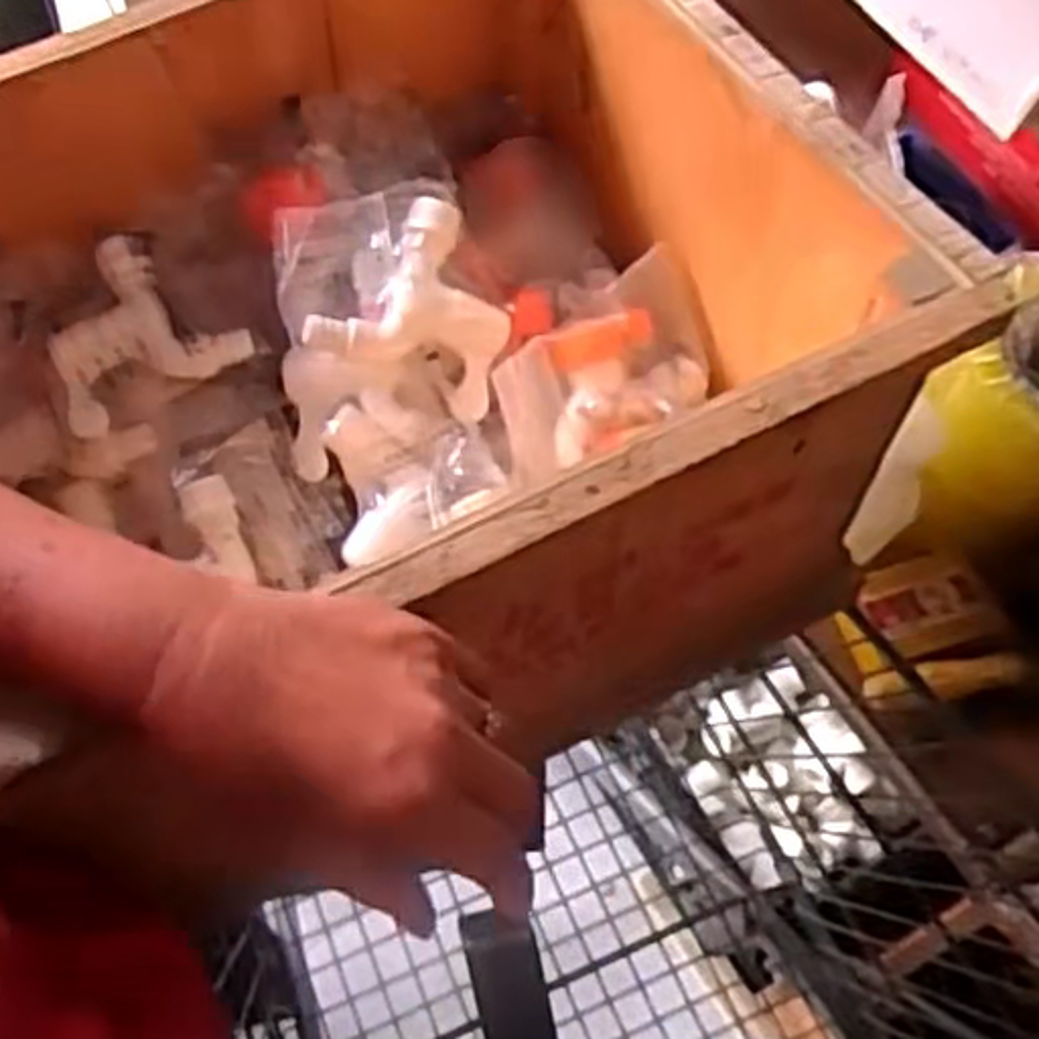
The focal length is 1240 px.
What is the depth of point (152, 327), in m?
0.632
